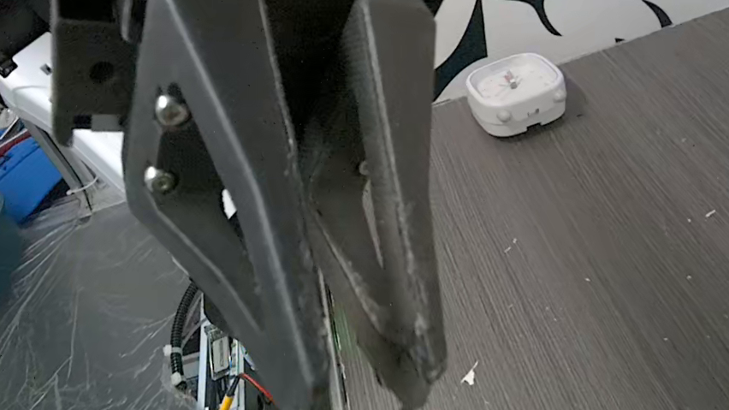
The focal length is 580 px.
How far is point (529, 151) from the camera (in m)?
0.594
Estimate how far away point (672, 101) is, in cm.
58.4
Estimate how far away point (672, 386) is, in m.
0.401
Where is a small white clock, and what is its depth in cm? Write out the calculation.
Location: (513, 93)
Edges: (470, 109), (565, 77)
Size in pixels = sqrt((565 - 470)^2 + (109 - 77)^2) = 100 px
Physical size ≈ 9.9 cm
Distance = focal length * physical size / size in pixels = 580 * 9.9 / 100 = 57.4 cm
